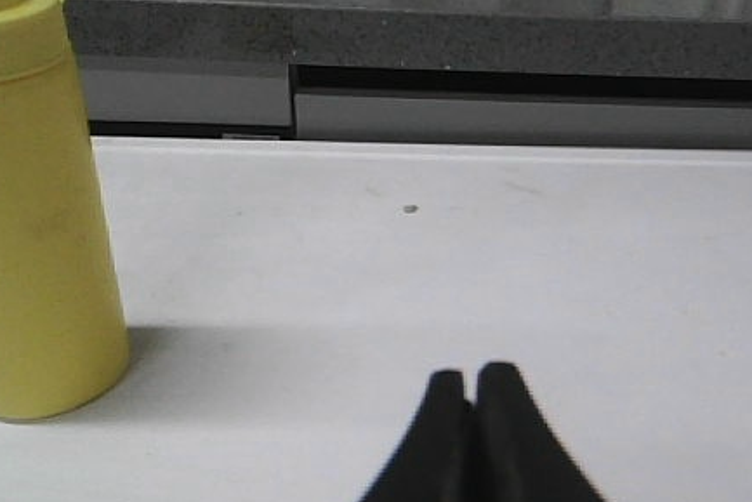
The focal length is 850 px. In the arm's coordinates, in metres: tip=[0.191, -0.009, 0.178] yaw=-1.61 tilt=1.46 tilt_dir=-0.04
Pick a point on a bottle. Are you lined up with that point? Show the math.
Bottle: at (19, 184)
Going straight down, the gripper lands: below the picture
Offset right in the picture ≈ -0.162 m
Offset up in the picture ≈ 0.179 m
Picture right, in the arm's axes = (cos(yaw), sin(yaw)) = (cos(-1.61), sin(-1.61)) = (-0.039, -0.999)
Picture up, in the arm's axes = (-sin(yaw), cos(yaw)) = (0.999, -0.039)
Move = offset right * picture right + offset up * picture up = -0.162 * (-0.039, -0.999) + 0.179 * (0.999, -0.039) = (0.185, 0.155) m
Target = tip + move = (0.191, -0.009) + (0.185, 0.155) = (0.376, 0.146) m
Distance to move = sqrt(0.185^2 + 0.155^2) = 0.241 m
Lined up (within 0.02 m)? 0.241 >= 0.02, so no
